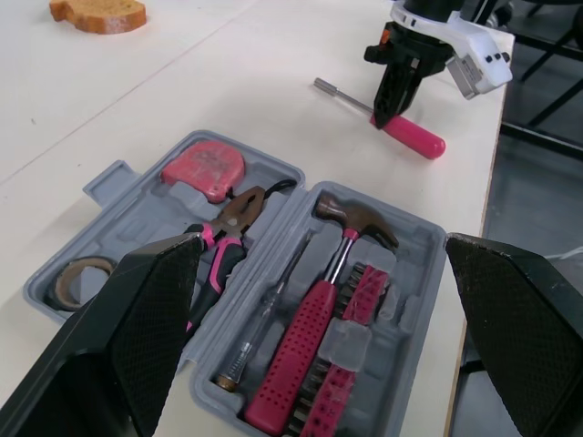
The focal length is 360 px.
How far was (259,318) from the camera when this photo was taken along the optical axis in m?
0.244

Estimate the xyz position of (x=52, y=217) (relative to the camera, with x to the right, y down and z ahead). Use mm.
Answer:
(-191, 0, 284)

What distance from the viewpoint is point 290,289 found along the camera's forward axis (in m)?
0.260

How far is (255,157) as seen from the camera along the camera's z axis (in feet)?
1.091

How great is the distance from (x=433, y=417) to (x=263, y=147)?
10.45 inches

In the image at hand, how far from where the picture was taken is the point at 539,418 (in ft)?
0.213

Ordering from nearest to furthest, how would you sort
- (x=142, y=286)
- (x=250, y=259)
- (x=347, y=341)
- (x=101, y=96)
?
(x=142, y=286) < (x=347, y=341) < (x=250, y=259) < (x=101, y=96)

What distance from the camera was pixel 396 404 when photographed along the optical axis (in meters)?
0.213

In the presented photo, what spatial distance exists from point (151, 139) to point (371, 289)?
25.0cm

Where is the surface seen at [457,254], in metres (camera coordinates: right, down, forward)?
(0.045, 0.010, 0.097)

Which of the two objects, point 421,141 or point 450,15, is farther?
point 421,141

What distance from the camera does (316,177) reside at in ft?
1.127

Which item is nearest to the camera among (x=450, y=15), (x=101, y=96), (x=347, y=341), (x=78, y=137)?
(x=347, y=341)

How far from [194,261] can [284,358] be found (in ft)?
0.498

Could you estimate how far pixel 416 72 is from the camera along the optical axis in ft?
1.106

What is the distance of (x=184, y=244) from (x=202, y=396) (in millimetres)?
153

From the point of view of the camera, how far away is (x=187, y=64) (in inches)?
17.42

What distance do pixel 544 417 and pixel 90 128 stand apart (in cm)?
39.9

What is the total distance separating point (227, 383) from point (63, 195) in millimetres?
211

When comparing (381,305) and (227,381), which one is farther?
(381,305)

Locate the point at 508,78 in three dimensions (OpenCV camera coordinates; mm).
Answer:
(182, -117, 300)

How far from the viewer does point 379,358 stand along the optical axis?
23.7 centimetres

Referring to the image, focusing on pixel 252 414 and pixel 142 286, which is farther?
pixel 252 414
